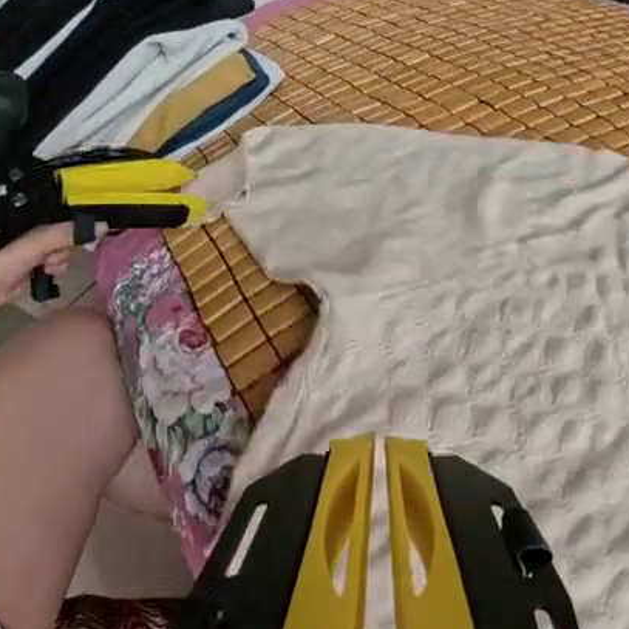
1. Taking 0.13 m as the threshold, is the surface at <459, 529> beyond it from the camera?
no
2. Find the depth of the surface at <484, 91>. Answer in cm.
43.2 cm, roughly.
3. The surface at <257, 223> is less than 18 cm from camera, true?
no
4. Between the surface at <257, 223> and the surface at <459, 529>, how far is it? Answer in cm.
34.7 cm
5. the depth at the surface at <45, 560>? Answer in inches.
The surface at <45, 560> sits about 10.8 in away.
